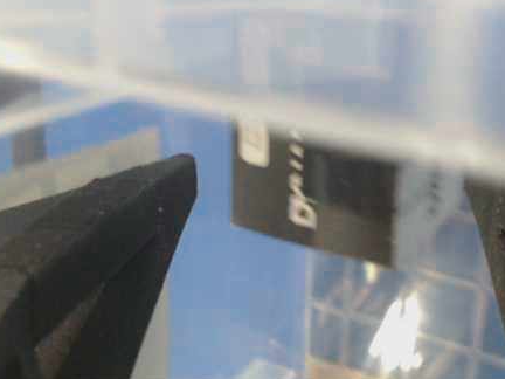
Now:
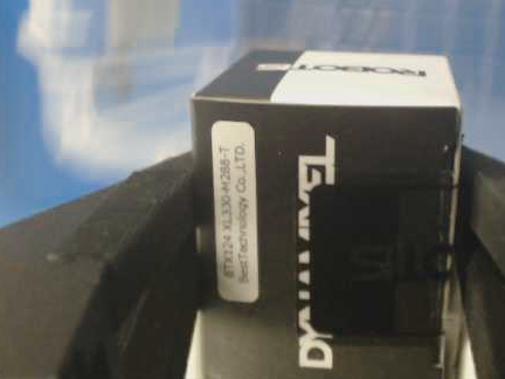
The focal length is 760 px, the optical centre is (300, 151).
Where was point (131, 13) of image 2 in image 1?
out of view
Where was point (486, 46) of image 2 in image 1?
out of view
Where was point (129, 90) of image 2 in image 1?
out of view
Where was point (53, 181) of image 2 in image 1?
out of view
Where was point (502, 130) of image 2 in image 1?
out of view
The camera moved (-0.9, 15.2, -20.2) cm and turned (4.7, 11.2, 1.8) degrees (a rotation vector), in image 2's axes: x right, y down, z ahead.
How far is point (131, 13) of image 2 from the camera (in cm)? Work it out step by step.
In image 1: out of view, so can't triangulate
Depth ≈ 35.2 cm
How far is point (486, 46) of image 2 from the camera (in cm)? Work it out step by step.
In image 1: out of view, so can't triangulate
Depth ≈ 40.9 cm
